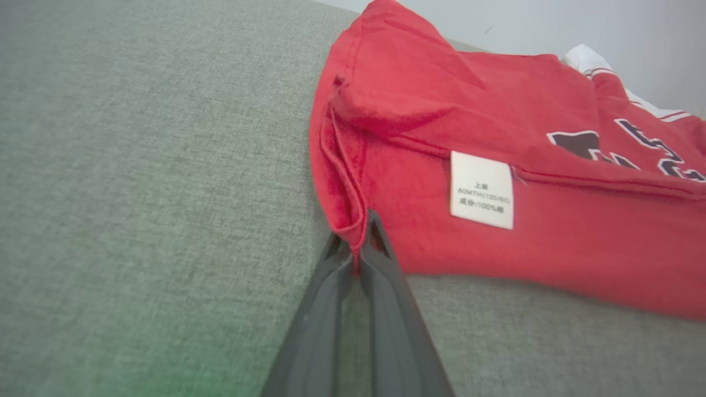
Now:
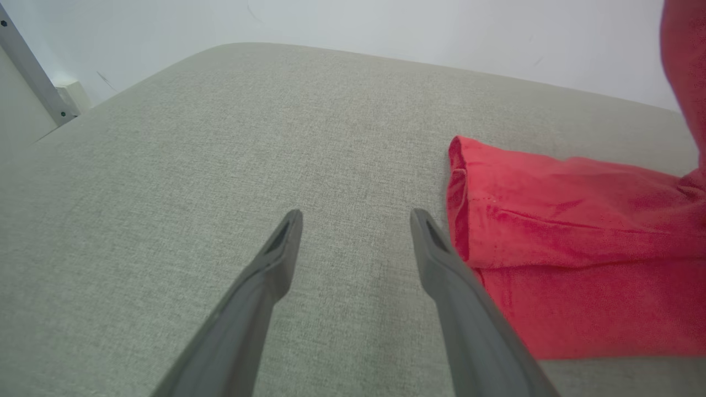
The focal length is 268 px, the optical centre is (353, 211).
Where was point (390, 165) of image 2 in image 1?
[262, 192]
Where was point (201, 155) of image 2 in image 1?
out of view
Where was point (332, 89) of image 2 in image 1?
[190, 32]
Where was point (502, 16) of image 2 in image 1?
out of view
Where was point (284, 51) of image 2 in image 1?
out of view
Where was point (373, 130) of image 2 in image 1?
[243, 114]
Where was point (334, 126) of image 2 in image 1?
[165, 103]
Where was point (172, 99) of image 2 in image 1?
out of view
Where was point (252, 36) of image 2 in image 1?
out of view
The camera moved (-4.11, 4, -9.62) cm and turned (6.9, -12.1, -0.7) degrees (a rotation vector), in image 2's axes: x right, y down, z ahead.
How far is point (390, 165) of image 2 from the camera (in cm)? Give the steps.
In image 1: (262, 192)
Lens distortion: small
Without the rotation = (262, 192) rotated by (-6.9, 12.1, 0.7) degrees = (322, 224)
Parallax in x = 322 - 390 = -68 px
Pixels from centre = 322 - 353 = -31 px
Depth = (focal length · move right - pixels from centre · move ahead) / parallax = (268 · (-4.11) - (-31) · (-9.62)) / (-68) = (-1101.48 - 298.22) / (-68) = -1399.7 / (-68) = 20.6 cm
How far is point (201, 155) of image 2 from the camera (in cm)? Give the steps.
In image 1: out of view, so can't triangulate
Estimated depth ≈ 20.5 cm
